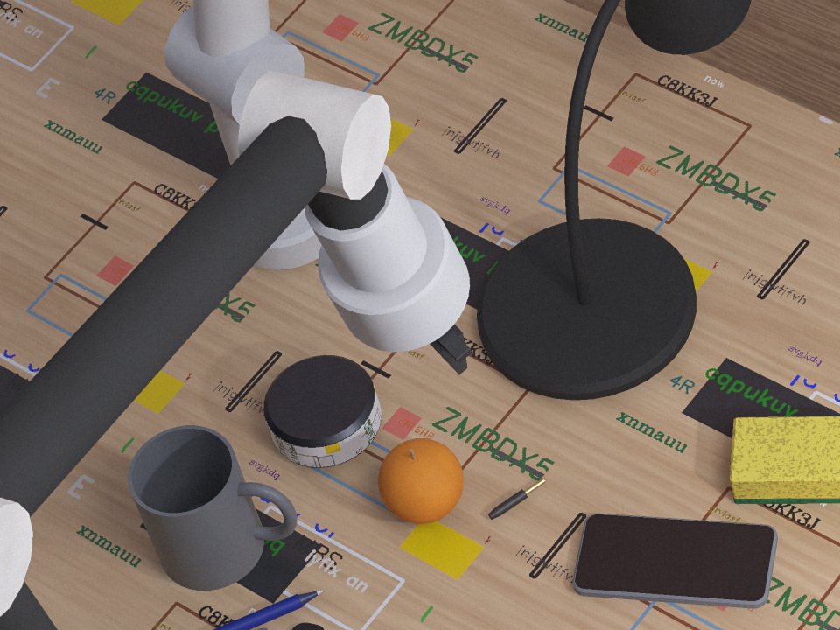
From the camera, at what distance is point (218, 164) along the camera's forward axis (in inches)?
111.70

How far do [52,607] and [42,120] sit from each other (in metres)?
0.48

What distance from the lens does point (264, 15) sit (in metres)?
2.59

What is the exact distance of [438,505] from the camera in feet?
8.37

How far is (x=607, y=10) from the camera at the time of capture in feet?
8.32

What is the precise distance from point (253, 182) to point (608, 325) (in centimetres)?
74.8

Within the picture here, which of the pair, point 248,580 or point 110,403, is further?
point 248,580

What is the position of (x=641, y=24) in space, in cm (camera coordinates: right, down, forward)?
(16.7, -21.8, 265.0)

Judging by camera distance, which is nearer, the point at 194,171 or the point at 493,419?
the point at 493,419

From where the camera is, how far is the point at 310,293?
273.9 cm

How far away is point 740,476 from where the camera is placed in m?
2.52

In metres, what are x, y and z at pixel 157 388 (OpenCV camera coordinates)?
(-0.202, 0.056, 2.709)

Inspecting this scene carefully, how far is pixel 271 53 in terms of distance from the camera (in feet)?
8.51

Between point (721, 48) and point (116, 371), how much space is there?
2.01m

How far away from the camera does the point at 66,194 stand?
284.6 centimetres

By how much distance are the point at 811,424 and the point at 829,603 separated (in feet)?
0.45

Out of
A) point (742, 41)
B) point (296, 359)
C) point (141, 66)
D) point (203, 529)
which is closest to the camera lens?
point (203, 529)
